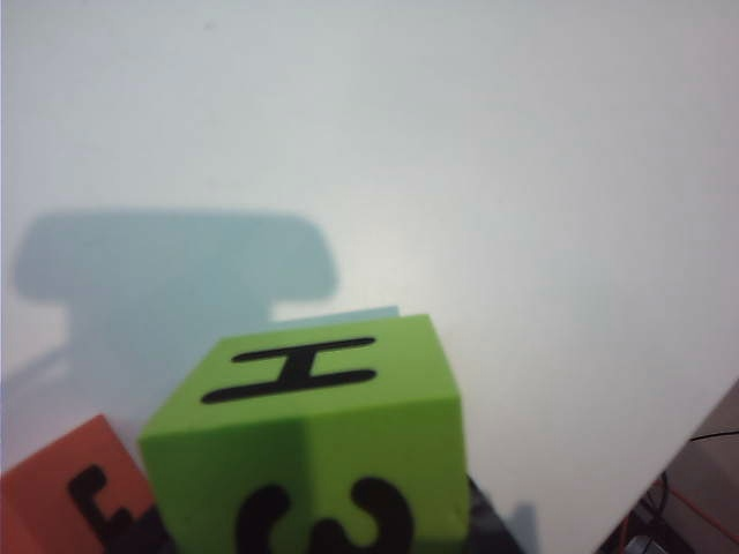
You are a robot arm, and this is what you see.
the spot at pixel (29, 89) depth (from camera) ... 142 millimeters.
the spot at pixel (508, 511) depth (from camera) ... 157 millimeters.
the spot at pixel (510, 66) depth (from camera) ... 162 millimeters.
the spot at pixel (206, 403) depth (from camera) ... 92 millimeters.
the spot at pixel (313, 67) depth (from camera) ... 153 millimeters.
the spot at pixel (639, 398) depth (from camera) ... 164 millimeters.
